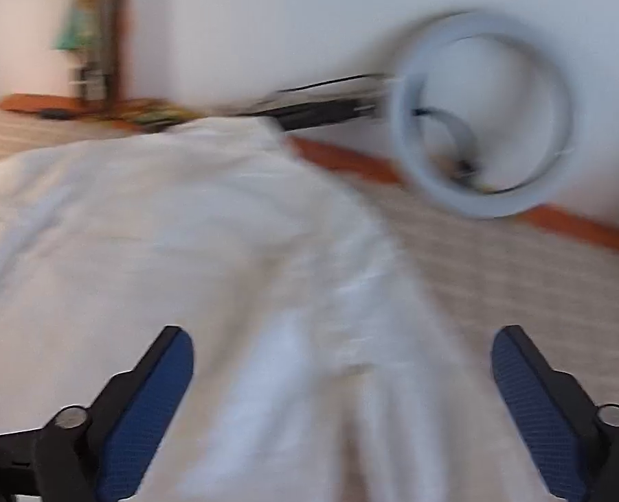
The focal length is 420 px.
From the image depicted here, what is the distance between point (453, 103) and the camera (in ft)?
1.616

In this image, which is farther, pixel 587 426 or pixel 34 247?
pixel 34 247

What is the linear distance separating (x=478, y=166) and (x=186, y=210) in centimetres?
37.2

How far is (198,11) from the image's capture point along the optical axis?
1.597ft

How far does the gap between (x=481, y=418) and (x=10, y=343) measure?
38.9 centimetres

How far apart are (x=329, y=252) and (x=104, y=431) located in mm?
343

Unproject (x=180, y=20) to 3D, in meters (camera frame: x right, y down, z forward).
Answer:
(-0.181, -0.306, 0.499)

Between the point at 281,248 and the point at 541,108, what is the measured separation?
1.220 ft

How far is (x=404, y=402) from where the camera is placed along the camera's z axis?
0.322 meters

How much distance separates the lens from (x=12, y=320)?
11.73 inches

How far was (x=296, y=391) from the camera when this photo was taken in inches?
11.72

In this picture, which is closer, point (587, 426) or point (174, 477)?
point (587, 426)

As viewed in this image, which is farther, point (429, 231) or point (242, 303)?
point (429, 231)

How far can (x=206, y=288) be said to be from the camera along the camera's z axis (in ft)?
1.186

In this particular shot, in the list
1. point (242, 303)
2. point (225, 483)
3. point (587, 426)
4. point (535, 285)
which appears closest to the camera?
point (587, 426)

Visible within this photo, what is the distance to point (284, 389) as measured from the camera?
0.969ft

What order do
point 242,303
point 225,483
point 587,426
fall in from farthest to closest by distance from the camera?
point 242,303 → point 225,483 → point 587,426

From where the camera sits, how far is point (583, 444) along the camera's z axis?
0.202ft

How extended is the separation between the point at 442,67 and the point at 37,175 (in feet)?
1.708

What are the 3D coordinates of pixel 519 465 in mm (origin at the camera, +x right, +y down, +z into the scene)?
(163, 177, 282)

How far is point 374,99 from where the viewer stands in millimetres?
501

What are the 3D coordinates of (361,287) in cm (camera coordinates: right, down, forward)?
(4.7, 3.3, 38.6)

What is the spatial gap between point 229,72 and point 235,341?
1.251ft
